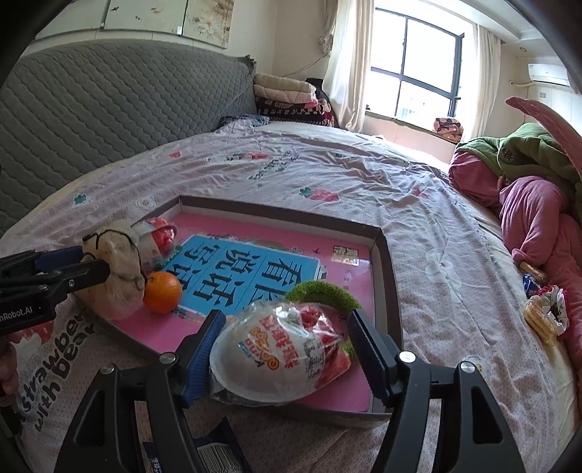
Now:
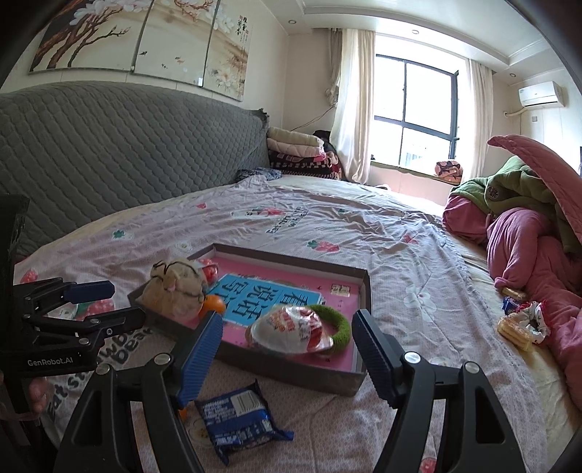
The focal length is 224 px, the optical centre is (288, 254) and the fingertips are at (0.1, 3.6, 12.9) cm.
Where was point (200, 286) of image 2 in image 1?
[138, 264]
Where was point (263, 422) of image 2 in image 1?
out of view
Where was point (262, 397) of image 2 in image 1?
[236, 445]
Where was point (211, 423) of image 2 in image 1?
out of view
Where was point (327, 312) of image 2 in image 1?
[331, 294]
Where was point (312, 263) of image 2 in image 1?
[306, 217]
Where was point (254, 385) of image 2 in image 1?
[221, 428]
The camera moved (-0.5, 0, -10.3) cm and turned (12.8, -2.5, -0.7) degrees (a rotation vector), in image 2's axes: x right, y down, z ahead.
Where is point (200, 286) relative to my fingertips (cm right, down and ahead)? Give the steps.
Match in image 1: (138, 264)
Lens distortion: too large to triangulate
Depth by eye ≈ 24.3 cm
Right of the camera ≈ -10.3 cm
Down from the camera ≈ 3.7 cm
From the fingertips = (right, down, depth) − fingertips = (-10.3, 3.7, 24.3) − (0.1, 3.6, 12.9) = (-10.4, 0.1, 11.4) cm
Is that point where the fingertips would close? no
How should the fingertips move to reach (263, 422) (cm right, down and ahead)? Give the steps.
Match in image 1: out of view, so can't triangulate
Depth by eye ≈ 13.5 cm
Right of the camera ≈ -1.9 cm
Down from the camera ≈ 12.8 cm
From the fingertips = (right, down, depth) − fingertips = (-1.9, 12.8, 13.5) − (0.1, 3.6, 12.9) = (-2.0, 9.2, 0.6) cm
Is that point where the fingertips would close? no
